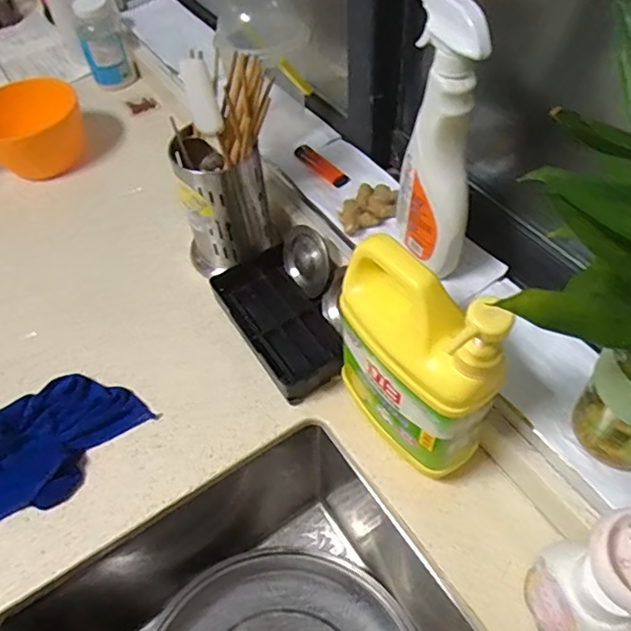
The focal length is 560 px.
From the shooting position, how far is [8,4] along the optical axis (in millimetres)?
1211

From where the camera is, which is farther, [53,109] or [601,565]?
[53,109]

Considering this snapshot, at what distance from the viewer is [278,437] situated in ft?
1.948

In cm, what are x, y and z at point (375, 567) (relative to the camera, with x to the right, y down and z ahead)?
(7.5, 31.3, 71.1)

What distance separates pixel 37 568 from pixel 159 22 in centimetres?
94.3

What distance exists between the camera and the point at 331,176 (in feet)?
2.294

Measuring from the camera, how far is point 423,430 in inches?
18.67

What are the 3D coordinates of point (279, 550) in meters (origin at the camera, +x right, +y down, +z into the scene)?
(-0.044, 0.287, 0.695)

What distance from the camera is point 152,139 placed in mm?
906

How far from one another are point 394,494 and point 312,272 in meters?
0.267

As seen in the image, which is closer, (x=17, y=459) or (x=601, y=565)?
(x=601, y=565)

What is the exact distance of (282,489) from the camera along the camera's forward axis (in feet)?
2.454

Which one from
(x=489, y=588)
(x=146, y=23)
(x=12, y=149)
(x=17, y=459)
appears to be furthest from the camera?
(x=146, y=23)

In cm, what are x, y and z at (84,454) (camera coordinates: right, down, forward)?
(-23.9, 14.4, 58.3)

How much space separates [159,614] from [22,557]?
0.676 feet

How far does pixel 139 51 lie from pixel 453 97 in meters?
0.768

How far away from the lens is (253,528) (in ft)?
2.408

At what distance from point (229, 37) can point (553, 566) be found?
66.1 centimetres

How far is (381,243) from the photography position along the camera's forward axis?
17.10 inches

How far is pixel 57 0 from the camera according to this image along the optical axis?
1058 mm

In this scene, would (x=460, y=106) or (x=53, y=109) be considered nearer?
(x=460, y=106)

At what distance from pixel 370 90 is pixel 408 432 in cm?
39.1

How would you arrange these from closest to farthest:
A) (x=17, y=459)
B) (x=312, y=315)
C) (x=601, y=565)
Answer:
(x=601, y=565)
(x=17, y=459)
(x=312, y=315)
